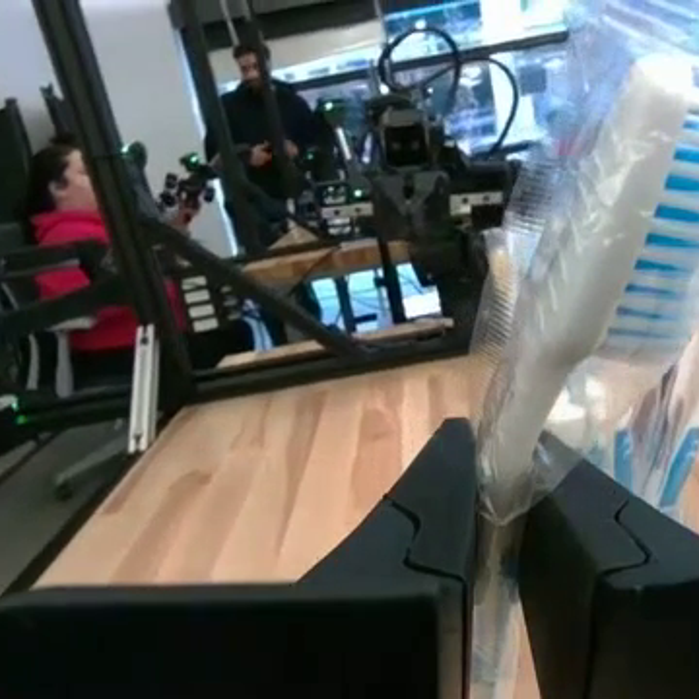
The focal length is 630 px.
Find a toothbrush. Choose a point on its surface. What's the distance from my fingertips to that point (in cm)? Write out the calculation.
Where the fingertips would meet: pixel (500, 451), depth: about 10.9 cm
Toothbrush: pixel (651, 233), depth: about 7.0 cm
Forward = object depth - fingertip depth = 7.0 - 10.9 = -3.9 cm
Right of the fingertips: about 1.3 cm
Down from the fingertips: about -3.1 cm
Straight-line distance = sqrt(forward^2 + right^2 + down^2) = sqrt((-3.9)^2 + 1.3^2 + (-3.1)^2) = 5.1 cm
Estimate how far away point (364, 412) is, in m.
0.65
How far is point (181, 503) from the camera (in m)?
0.54
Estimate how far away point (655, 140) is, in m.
0.07
